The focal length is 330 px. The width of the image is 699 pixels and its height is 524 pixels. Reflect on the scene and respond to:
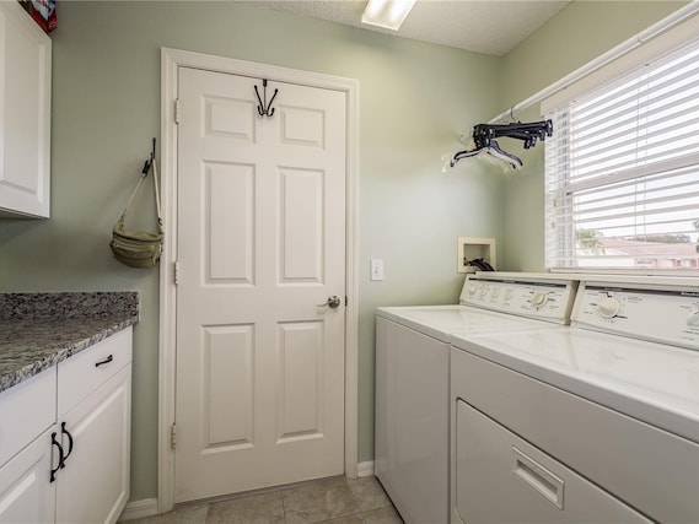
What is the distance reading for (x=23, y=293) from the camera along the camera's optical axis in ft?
4.72

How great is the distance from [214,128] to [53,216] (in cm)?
81

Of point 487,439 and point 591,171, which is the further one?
point 591,171

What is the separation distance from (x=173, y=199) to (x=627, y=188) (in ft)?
6.80

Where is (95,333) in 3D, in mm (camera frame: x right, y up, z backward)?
(-885, -249, -1155)

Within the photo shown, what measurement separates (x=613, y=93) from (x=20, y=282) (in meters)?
2.77

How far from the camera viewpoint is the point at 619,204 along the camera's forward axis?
1466mm

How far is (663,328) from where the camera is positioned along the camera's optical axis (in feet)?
3.24

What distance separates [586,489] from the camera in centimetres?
68

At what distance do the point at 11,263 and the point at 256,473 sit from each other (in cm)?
148

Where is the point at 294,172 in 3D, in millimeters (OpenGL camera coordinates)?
(-294, 477, -1758)

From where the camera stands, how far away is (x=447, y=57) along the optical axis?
6.63 feet

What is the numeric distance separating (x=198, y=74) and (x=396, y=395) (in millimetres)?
1857

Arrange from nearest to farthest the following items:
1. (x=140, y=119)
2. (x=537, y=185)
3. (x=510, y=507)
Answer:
(x=510, y=507) → (x=140, y=119) → (x=537, y=185)

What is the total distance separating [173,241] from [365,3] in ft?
5.01

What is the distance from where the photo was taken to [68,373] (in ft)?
3.29

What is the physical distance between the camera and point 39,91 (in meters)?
1.40

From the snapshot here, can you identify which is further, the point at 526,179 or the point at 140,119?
the point at 526,179

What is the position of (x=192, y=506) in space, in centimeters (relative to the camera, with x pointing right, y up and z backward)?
(-77, -119, -161)

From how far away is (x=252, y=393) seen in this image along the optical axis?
1703mm

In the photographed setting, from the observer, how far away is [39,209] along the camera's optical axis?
1392mm

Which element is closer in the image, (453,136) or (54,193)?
(54,193)

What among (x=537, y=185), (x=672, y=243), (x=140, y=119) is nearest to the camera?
(x=672, y=243)
